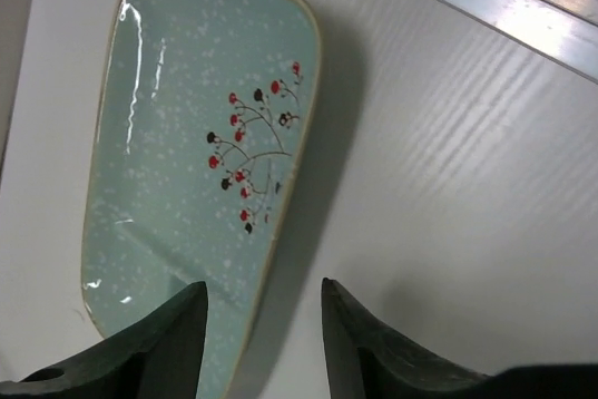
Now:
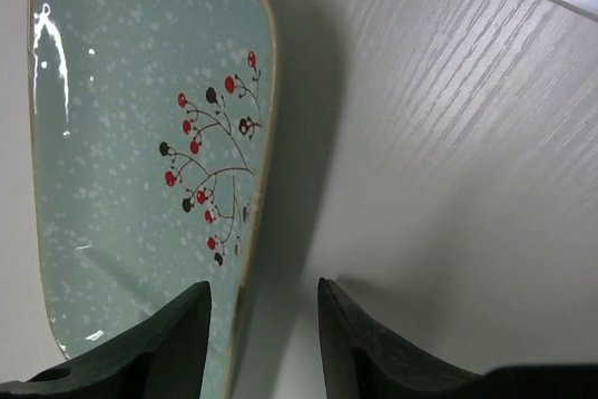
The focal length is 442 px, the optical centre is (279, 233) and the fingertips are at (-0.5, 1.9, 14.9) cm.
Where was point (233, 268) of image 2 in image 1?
[261, 235]
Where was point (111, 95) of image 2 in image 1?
[170, 92]
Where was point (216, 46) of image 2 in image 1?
[267, 57]
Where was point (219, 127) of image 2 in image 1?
[262, 120]
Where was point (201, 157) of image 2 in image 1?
[243, 144]
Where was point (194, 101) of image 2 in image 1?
[242, 99]
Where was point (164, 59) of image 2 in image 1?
[221, 66]
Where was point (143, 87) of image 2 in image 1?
[199, 87]
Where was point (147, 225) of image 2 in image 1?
[186, 202]
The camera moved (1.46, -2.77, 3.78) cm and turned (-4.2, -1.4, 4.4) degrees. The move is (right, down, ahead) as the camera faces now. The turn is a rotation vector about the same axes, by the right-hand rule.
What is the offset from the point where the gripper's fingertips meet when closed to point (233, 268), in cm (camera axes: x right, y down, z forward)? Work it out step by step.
Same point in image 1: (261, 235)
Lens distortion: small
Without the rotation = (261, 235) rotated by (4.2, 1.4, -4.4) degrees = (271, 204)
Parallax in y = 204 − 268 = -64 px
Pixels from centre = 204 − 233 = -29 px
Depth = (focal length × move down − pixels from centre × move ahead) ÷ parallax = (442 × (-2.77) − (-29) × 3.78) ÷ (-64) = (-1224.34 − (-109.62)) ÷ (-64) = -1114.72 ÷ (-64) = 17.4 cm
Right of the camera = (x − centre x) × depth ÷ focal length = (233 − 279) × 17.4 ÷ 442 = -1.8 cm
Down from the camera = (y − centre y) × depth ÷ focal length = (268 − 233) × 17.4 ÷ 442 = 1.4 cm
Offset = (right, down, depth) − fingertips = (-1.8, 1.4, 17.4) − (-0.5, 1.9, 14.9) = (-1.3, -0.5, 2.5) cm
Between the fingers? no
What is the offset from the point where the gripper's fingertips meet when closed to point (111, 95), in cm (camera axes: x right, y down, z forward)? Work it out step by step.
Same point in image 1: (170, 92)
Lens distortion: small
Without the rotation = (170, 92) rotated by (4.2, 1.4, -4.4) degrees = (167, 65)
Parallax in x = 167 − 111 = 56 px
Pixels from centre = 167 − 279 = -112 px
Depth = (focal length × move right − pixels from centre × move ahead) ÷ parallax = (442 × 1.46 − (-112) × 3.78) ÷ 56 = (645.32 − (-423.36)) ÷ 56 = 1068.68 ÷ 56 = 19.1 cm
Right of the camera = (x − centre x) × depth ÷ focal length = (111 − 279) × 19.1 ÷ 442 = -7.3 cm
Down from the camera = (y − centre y) × depth ÷ focal length = (95 − 233) × 19.1 ÷ 442 = -6.0 cm
Offset = (right, down, depth) − fingertips = (-7.3, -6.0, 19.1) − (-0.5, 1.9, 14.9) = (-6.8, -7.9, 4.2) cm
Between the fingers? no
